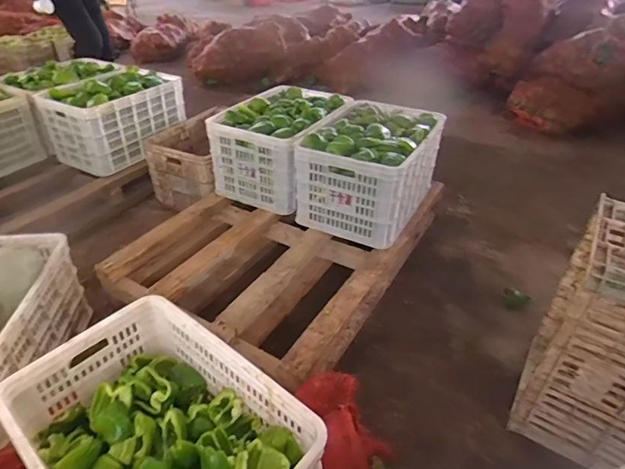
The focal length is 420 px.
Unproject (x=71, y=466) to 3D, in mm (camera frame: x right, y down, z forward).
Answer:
(-416, 400, 708)

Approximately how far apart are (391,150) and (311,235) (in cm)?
37.9

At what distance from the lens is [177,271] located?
3.958 ft

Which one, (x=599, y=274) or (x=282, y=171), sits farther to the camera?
(x=282, y=171)

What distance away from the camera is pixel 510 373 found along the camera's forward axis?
3.724 feet

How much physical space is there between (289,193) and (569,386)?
0.93m

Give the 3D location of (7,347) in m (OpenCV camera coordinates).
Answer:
(-0.620, 0.230, 0.829)

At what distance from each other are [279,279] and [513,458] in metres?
0.69

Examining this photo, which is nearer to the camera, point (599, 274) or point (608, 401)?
point (599, 274)

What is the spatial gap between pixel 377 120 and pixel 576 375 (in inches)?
39.46

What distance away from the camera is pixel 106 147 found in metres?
1.60

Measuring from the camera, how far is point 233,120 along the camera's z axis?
4.938 feet

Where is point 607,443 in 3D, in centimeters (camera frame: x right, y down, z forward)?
(57.5, 40.8, 84.9)

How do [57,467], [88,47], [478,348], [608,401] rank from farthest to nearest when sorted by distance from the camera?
1. [88,47]
2. [478,348]
3. [608,401]
4. [57,467]

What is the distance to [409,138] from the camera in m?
1.37

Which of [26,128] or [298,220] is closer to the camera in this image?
[298,220]

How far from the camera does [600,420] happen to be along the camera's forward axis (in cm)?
84.1

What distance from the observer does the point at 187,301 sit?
120.3cm

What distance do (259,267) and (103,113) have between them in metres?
0.83

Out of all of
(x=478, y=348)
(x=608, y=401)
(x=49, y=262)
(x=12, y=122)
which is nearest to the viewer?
(x=608, y=401)

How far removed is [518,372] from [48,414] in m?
1.12

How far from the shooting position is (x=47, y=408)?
0.82 metres

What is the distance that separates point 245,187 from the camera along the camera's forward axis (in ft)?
4.93
